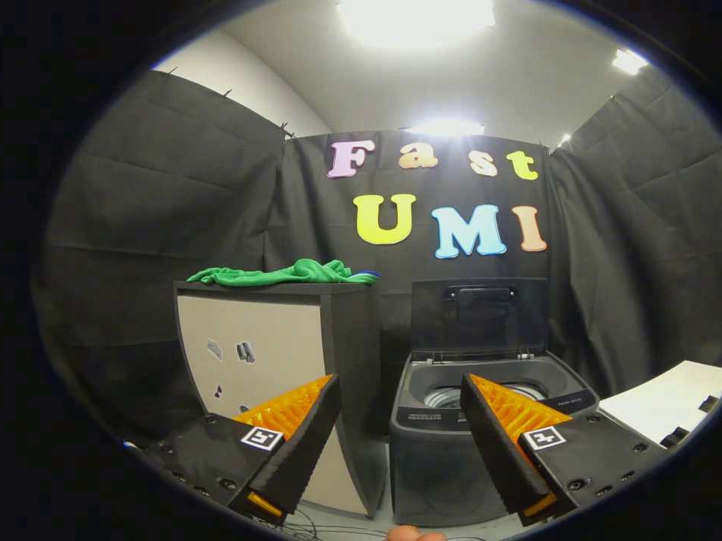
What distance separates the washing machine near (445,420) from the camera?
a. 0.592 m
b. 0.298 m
b

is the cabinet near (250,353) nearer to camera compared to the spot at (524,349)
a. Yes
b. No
a

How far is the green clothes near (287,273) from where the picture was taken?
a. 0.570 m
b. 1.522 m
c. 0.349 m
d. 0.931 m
c

